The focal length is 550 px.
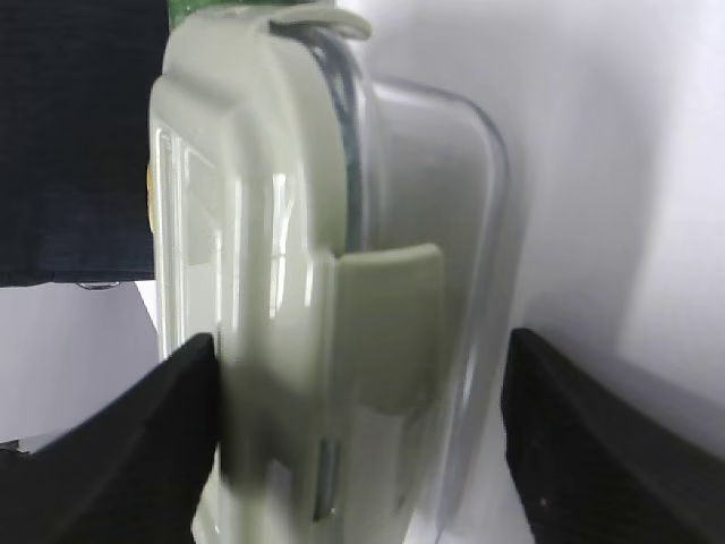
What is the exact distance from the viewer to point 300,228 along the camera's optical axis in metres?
0.081

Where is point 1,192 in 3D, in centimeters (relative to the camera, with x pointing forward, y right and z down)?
(25.9, -16.8, -2.7)

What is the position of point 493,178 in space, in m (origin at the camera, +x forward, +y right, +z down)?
(0.124, 0.028, -0.016)

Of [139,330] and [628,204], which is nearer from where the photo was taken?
[628,204]

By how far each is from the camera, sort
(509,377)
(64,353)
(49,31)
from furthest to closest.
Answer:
(64,353)
(49,31)
(509,377)

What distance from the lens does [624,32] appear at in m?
0.093

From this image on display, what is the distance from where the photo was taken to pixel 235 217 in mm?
87

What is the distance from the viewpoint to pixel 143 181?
284mm

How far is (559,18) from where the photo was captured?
10.4cm

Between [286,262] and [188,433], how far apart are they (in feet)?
0.130

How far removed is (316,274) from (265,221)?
0.013 metres

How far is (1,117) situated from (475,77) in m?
0.222

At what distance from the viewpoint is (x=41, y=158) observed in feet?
0.855

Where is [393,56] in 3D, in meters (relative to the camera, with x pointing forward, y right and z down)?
(0.153, 0.008, -0.054)

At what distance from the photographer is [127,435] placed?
3.18 inches

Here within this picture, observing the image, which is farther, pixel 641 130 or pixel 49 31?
pixel 49 31

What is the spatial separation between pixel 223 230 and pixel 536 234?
0.206ft

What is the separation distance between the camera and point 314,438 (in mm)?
90

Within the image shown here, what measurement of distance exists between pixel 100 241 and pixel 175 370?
0.219m

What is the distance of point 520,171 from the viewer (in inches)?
4.59

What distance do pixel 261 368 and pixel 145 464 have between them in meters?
0.022

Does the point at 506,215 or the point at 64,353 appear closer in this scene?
the point at 506,215

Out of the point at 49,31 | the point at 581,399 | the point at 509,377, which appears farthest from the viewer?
the point at 49,31
